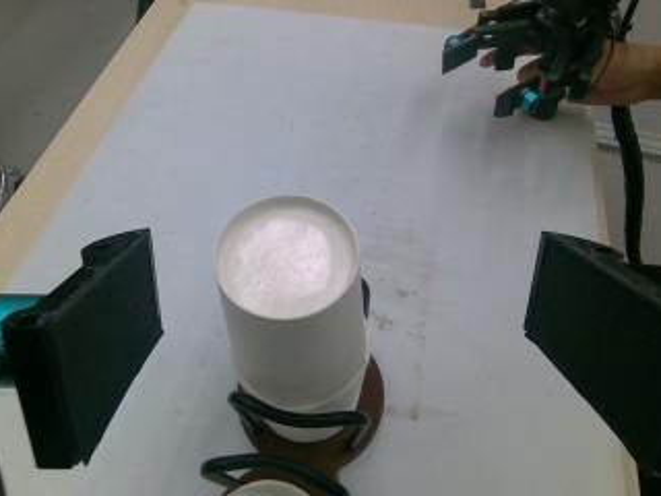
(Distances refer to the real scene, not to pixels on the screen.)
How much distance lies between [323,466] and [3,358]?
0.270m

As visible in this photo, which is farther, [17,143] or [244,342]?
[17,143]

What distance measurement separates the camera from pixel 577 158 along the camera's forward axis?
460 mm

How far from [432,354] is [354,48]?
38.4cm

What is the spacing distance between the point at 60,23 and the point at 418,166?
1736 millimetres

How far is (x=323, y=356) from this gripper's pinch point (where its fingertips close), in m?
0.075

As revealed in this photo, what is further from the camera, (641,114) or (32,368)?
(641,114)

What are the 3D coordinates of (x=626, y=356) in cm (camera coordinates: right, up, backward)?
(5.0, -1.8, -7.9)

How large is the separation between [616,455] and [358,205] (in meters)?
0.271

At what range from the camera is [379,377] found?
33.3 centimetres

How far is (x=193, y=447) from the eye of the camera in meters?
0.313

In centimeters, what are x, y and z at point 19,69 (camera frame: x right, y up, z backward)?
(-106.4, 61.3, -145.7)

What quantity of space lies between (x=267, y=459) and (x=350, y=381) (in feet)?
0.173

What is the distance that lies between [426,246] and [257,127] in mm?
221

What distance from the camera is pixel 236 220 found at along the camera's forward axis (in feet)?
0.560

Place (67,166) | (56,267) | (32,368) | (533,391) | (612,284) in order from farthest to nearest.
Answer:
1. (67,166)
2. (56,267)
3. (533,391)
4. (612,284)
5. (32,368)

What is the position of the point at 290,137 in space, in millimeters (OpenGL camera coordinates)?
(-43, 116, -471)

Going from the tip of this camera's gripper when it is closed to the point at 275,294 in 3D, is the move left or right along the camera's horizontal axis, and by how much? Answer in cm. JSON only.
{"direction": "left", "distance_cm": 2.1}

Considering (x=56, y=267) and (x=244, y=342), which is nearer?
(x=244, y=342)

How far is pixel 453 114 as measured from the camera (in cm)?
48.9

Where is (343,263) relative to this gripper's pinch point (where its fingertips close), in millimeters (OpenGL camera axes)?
(2, 2, -50)

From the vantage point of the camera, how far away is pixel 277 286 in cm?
15.7

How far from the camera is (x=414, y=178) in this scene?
0.443 m

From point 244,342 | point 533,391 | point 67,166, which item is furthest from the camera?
point 67,166

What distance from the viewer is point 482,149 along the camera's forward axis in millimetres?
464

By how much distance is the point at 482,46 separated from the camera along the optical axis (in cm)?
42.3

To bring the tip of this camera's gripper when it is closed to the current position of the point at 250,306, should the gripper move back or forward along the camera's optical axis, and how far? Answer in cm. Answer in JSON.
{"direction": "forward", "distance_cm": 3.8}
